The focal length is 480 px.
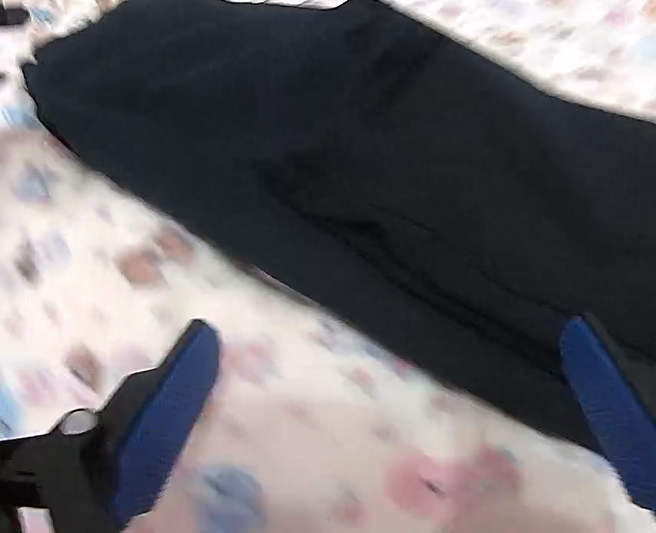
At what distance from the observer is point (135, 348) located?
17.7 cm

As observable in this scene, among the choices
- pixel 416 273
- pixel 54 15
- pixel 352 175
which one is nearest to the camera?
pixel 416 273

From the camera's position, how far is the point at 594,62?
0.30m

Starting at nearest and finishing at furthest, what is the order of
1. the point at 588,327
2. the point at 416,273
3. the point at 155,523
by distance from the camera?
the point at 588,327, the point at 155,523, the point at 416,273

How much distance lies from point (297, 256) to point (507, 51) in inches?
9.92

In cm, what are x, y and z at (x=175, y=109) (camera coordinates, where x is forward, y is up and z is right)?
(29.3, 10.0, -10.4)

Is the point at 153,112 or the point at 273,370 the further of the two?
the point at 153,112

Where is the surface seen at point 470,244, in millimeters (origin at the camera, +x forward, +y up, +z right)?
(188, 8, 58)

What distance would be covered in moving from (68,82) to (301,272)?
0.957ft

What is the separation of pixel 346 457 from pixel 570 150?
161 millimetres

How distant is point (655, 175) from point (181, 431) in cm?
20.6

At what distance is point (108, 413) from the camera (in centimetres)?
8.1

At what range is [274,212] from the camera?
0.736 feet

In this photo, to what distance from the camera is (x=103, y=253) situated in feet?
0.70

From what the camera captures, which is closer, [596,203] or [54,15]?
[596,203]

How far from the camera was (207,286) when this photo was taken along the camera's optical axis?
0.20 m

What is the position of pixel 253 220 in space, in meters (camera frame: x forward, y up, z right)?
(0.222, 0.021, -0.035)

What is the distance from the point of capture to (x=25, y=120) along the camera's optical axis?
0.31m

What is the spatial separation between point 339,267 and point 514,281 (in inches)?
2.84

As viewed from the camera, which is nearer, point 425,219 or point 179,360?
point 179,360

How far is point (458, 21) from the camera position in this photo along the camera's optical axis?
0.37 m

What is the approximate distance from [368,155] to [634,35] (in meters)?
0.32

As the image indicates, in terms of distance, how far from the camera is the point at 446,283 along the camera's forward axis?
0.609 feet
